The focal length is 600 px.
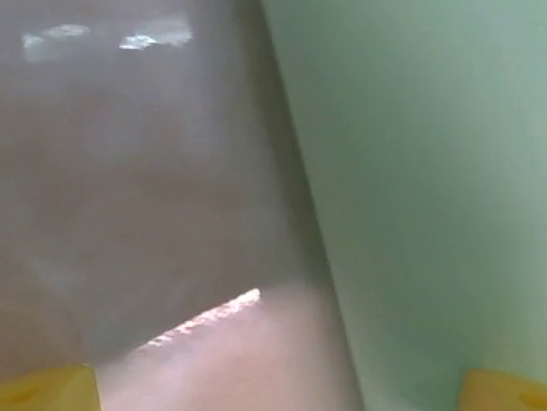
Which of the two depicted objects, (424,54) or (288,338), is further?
(288,338)

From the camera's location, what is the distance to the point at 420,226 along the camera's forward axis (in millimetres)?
96

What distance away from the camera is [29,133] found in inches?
3.34

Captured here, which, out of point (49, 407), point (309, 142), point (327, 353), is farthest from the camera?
point (327, 353)

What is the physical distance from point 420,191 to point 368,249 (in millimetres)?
13

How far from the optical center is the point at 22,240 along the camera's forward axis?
0.289ft

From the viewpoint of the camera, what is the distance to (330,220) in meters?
0.10

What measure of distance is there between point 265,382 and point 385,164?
5.1cm

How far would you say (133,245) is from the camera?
97mm

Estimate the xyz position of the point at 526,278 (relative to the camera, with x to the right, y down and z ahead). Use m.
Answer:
(0.042, 0.012, 0.099)

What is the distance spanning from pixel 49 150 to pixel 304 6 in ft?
0.14

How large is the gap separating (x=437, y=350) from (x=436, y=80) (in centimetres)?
4.4

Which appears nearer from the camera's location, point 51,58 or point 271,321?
point 51,58

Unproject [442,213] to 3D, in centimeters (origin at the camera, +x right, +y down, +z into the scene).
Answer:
(2.7, 0.1, 9.5)

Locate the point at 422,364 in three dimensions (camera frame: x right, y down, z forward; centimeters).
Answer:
(2.5, 2.6, 10.2)

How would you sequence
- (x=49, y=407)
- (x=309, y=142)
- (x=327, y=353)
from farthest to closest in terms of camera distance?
(x=327, y=353) > (x=309, y=142) > (x=49, y=407)

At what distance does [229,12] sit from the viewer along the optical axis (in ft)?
0.31

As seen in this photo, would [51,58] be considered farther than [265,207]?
No

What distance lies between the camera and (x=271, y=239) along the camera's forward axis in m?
0.11

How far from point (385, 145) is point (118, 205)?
1.69 inches

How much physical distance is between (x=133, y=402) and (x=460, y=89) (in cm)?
7.5

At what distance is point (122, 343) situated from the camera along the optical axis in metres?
0.10

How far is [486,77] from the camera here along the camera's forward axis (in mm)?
90
